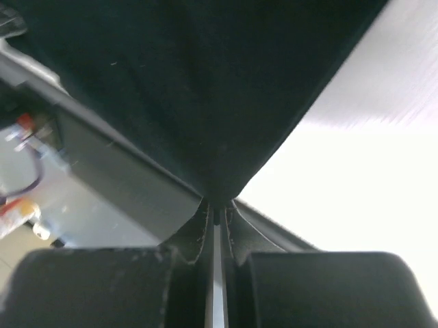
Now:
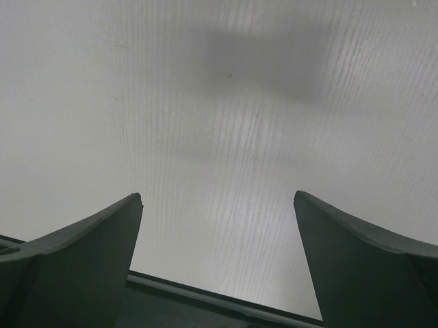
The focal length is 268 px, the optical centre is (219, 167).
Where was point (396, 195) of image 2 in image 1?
out of view
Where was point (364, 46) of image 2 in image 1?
out of view
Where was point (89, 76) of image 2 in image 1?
out of view
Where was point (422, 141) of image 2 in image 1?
out of view
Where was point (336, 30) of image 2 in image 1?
out of view
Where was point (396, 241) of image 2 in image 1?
on the gripper
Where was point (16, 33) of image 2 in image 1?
out of view
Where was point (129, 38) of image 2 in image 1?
out of view
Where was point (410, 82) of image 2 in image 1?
out of view
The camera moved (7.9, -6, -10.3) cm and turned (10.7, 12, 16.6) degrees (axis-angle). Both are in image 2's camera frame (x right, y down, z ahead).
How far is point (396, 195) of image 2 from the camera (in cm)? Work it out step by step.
Match in image 1: out of view, so can't triangulate
Depth ≈ 21.2 cm
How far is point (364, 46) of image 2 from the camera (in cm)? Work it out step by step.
Match in image 1: out of view, so can't triangulate
Depth ≈ 16.6 cm
